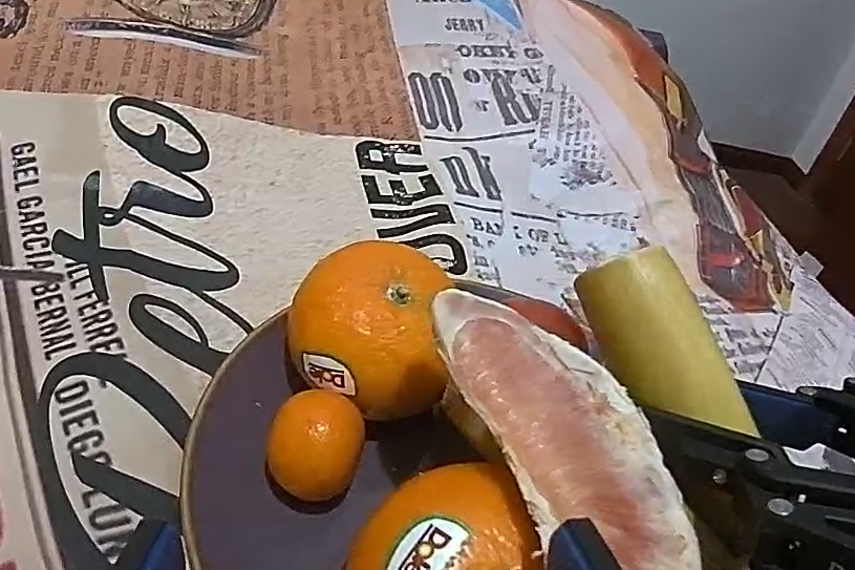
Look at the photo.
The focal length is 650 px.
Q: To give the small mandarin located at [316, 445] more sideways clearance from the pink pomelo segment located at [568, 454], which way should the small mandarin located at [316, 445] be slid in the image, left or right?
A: left
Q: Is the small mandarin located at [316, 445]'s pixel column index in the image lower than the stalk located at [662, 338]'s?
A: yes
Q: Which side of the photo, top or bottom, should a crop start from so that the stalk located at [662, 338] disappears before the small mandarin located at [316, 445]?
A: top
